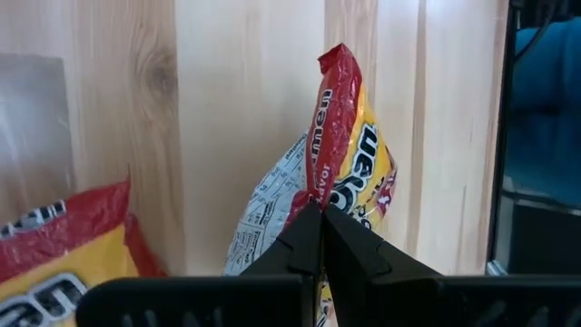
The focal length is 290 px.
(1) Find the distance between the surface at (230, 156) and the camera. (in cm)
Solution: 15.8 centimeters
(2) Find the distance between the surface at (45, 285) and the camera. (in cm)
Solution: 8.3 centimeters
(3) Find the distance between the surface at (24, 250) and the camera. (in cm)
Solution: 8.2 centimeters
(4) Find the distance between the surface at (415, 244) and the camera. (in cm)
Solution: 25.5 centimeters
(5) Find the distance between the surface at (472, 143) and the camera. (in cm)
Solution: 28.9 centimeters
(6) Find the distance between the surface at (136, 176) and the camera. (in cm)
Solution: 13.5 centimeters
